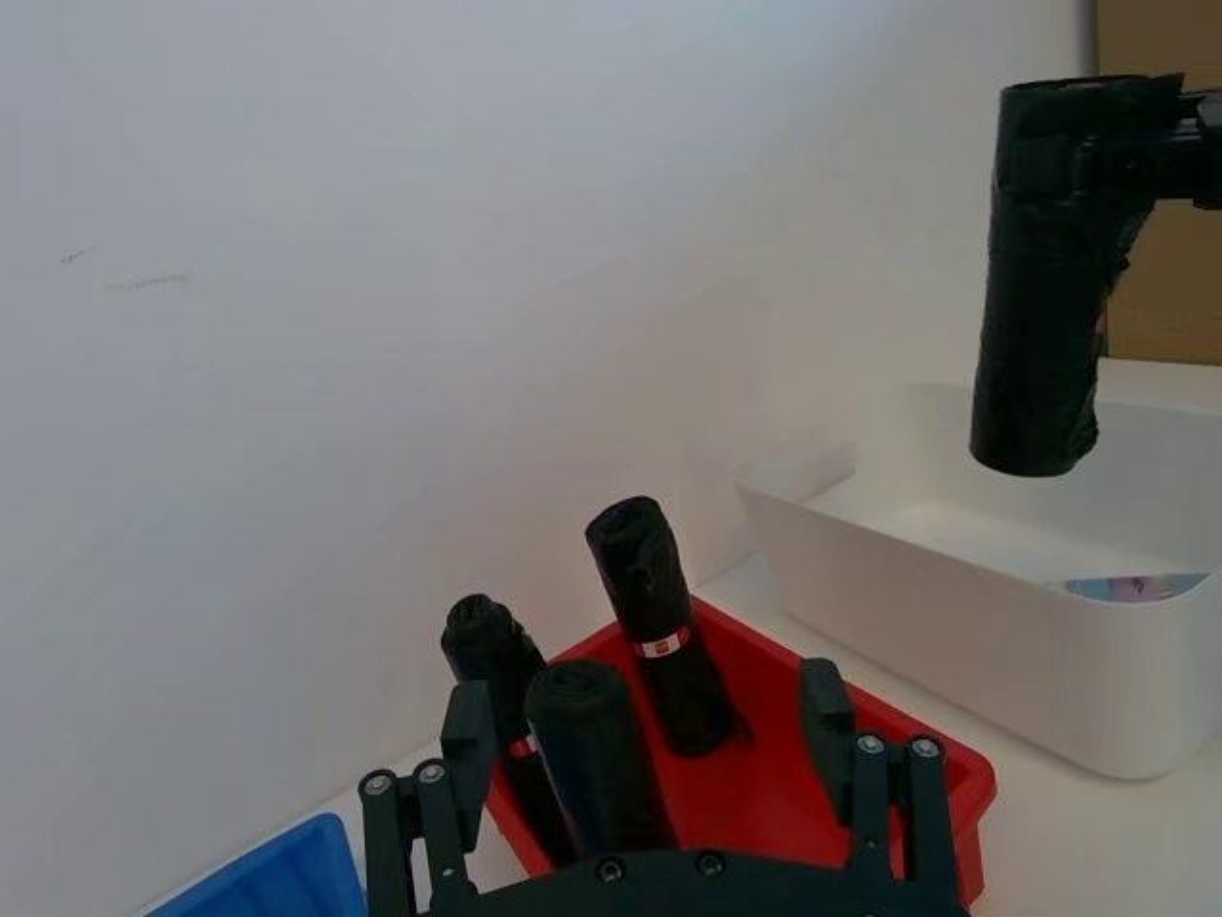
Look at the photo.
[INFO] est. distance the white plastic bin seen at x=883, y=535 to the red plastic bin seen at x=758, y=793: 0.160 m
